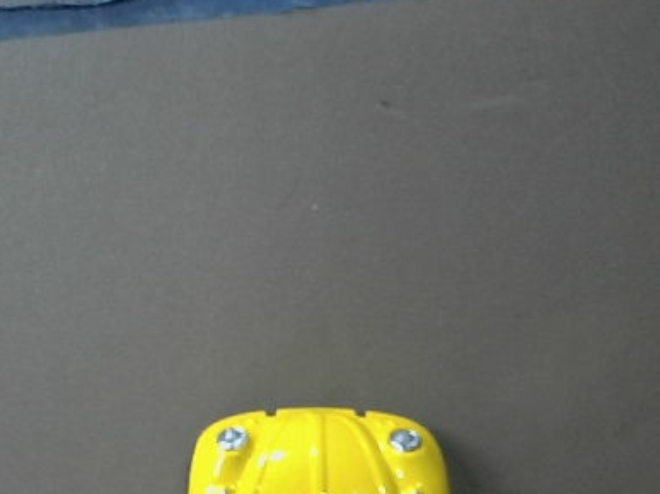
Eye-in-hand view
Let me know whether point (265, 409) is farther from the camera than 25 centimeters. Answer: No.
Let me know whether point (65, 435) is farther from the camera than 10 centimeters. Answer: Yes.
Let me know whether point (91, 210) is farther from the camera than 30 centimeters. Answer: No.
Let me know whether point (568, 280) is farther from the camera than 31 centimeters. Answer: No.
